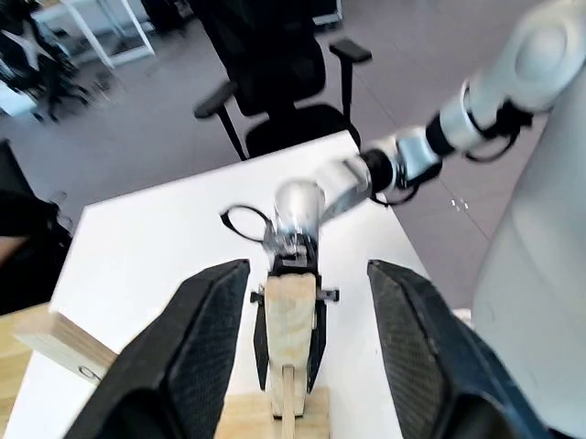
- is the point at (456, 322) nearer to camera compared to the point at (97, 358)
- Yes
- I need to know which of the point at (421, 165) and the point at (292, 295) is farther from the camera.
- The point at (421, 165)
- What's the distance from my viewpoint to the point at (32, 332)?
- 19 cm
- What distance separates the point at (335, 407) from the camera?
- 34 cm
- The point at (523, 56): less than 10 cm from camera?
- No
